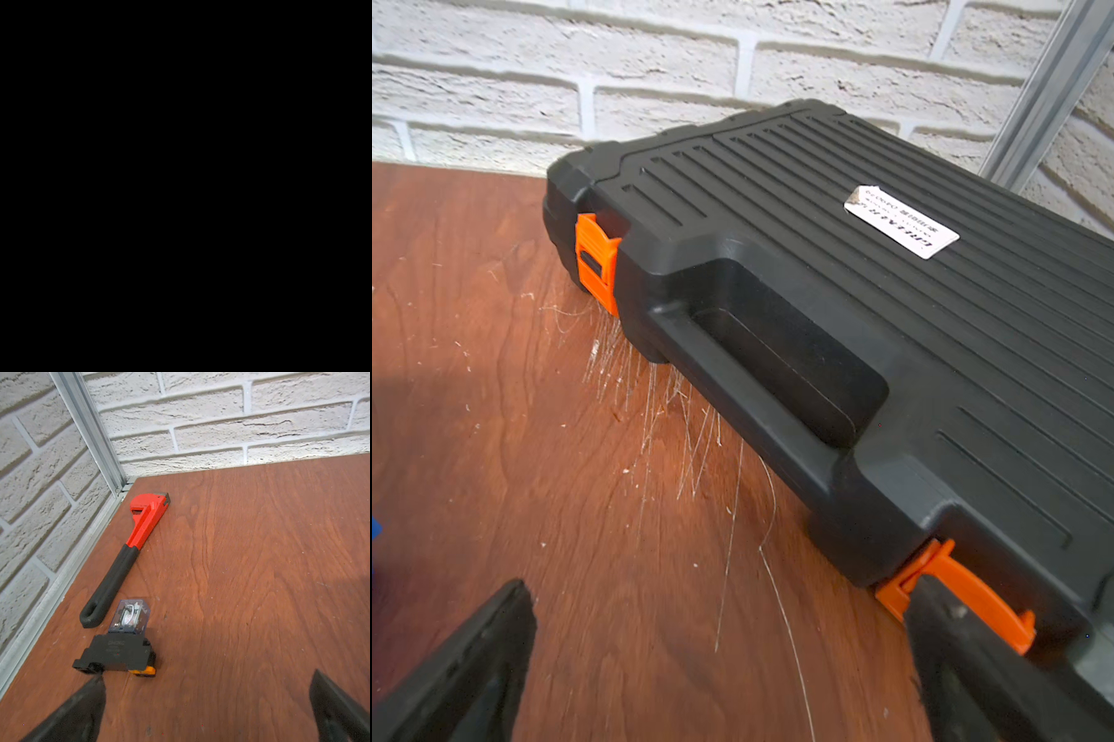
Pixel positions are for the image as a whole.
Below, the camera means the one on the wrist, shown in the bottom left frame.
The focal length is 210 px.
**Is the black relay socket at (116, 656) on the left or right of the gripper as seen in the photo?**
left

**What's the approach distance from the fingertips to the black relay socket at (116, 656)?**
7.1 centimeters

